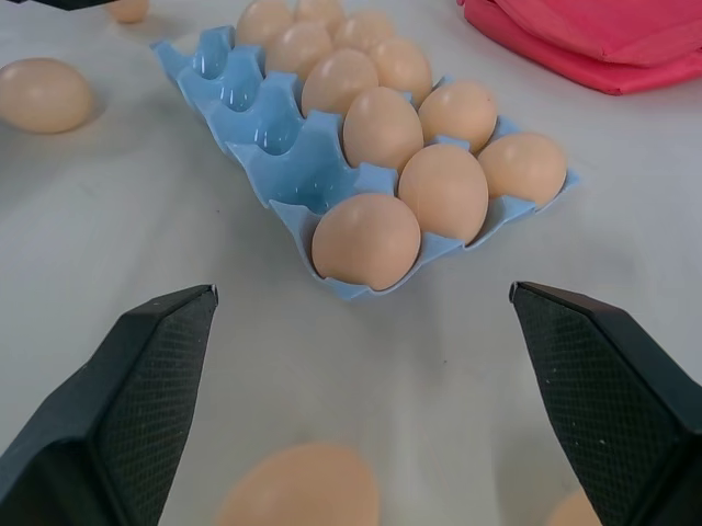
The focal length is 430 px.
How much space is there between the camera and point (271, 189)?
0.190m

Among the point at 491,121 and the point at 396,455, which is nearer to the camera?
the point at 396,455

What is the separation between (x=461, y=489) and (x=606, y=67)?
1.045ft

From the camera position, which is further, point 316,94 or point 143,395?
point 316,94

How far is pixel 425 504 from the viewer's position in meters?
0.127

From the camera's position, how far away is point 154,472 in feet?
0.221

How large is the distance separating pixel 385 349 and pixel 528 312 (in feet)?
0.256

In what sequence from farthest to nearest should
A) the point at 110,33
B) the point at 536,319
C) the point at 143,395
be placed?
the point at 110,33, the point at 536,319, the point at 143,395

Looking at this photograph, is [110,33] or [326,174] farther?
[110,33]

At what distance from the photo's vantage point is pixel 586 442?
72 millimetres

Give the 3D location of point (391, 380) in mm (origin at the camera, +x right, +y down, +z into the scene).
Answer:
(17, 43, 158)

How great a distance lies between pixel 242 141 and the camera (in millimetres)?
220

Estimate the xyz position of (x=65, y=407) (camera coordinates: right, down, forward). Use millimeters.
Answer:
(-37, 19, 57)

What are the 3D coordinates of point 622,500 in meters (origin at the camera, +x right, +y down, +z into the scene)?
(0.041, 0.035, 0.064)

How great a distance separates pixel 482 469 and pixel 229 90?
0.219 m

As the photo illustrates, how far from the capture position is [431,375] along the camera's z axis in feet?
0.524

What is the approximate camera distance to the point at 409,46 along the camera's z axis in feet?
0.763

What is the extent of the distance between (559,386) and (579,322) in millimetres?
14

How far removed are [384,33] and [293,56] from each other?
0.211ft

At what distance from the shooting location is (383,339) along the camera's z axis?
0.558ft

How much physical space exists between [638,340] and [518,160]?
13.4 centimetres

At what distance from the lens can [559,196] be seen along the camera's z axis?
0.227 meters

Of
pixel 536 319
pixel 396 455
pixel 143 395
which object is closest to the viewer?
pixel 143 395
